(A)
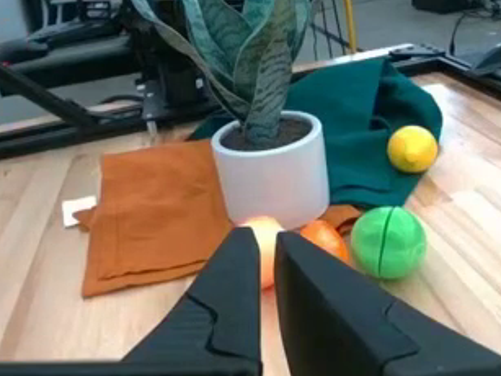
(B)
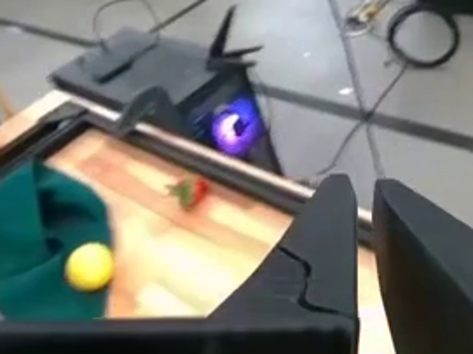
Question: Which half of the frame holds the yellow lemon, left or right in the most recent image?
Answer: Left.

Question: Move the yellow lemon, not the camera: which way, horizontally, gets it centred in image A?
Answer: Left.

